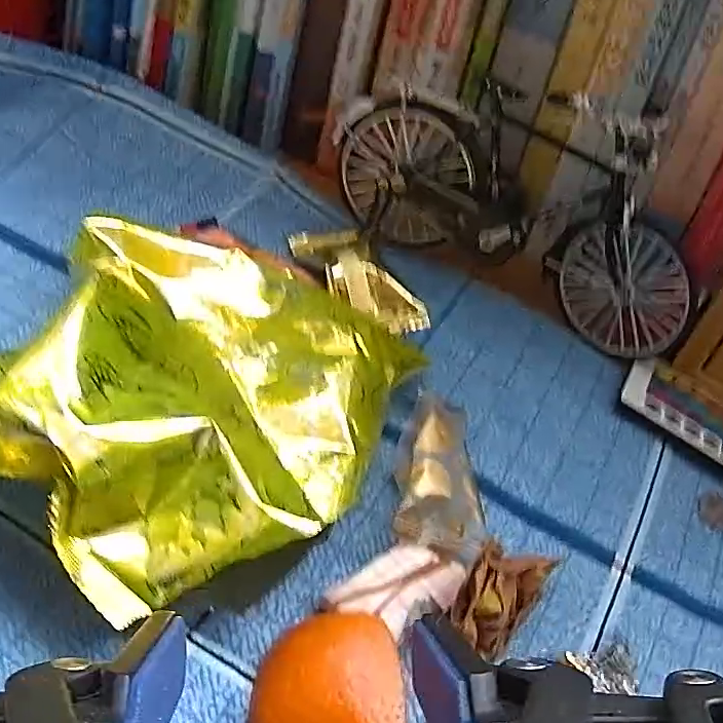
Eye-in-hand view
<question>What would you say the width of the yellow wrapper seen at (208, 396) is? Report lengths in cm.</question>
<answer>Probably around 10 centimeters.</answer>
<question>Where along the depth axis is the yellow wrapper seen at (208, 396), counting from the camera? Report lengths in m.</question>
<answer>About 0.23 meters.</answer>
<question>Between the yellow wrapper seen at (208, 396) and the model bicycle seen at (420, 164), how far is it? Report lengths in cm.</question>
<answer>It comes to 16 centimeters.</answer>
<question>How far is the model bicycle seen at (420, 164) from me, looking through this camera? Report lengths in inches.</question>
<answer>13 inches from the camera.</answer>
